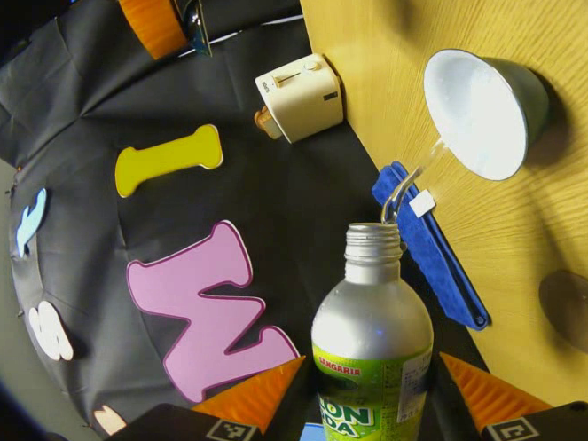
Estimate the distance that separates the surface at (x=151, y=279) and the surface at (x=138, y=256).
[A] 94 mm
[B] 138 mm
[C] 202 mm
Answer:
A
How much distance separates the camera from the surface at (x=342, y=145)?
[A] 908 mm
[B] 641 mm
Answer:
B
What distance is the surface at (x=286, y=175) from the camera at?
[A] 634 mm
[B] 1382 mm
Answer:
A
Tell me the distance between the surface at (x=254, y=321) and the surface at (x=342, y=145).
[A] 477 mm
[B] 5064 mm
[C] 1049 mm
[D] 2304 mm
Answer:
A
How far are the surface at (x=176, y=319) and the surface at (x=252, y=239) from each other?
[A] 145 mm
[B] 258 mm
Answer:
B
What's nearer the camera in this picture, the surface at (x=254, y=321) or the surface at (x=252, y=239)?
[A] the surface at (x=254, y=321)
[B] the surface at (x=252, y=239)
Answer:
A
